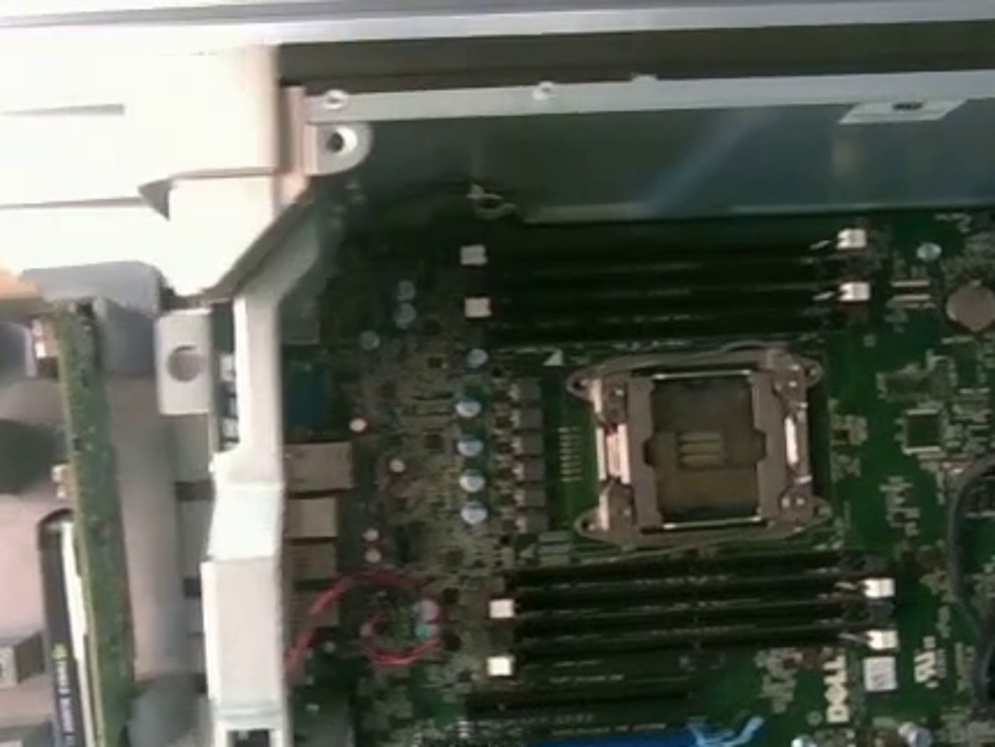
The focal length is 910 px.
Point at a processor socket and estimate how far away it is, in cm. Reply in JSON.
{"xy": [699, 431], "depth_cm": 36.0}
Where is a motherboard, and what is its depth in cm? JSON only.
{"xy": [618, 472], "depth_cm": 35.5}
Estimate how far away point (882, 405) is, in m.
0.365
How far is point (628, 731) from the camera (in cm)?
35.9
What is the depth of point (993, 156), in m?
0.302
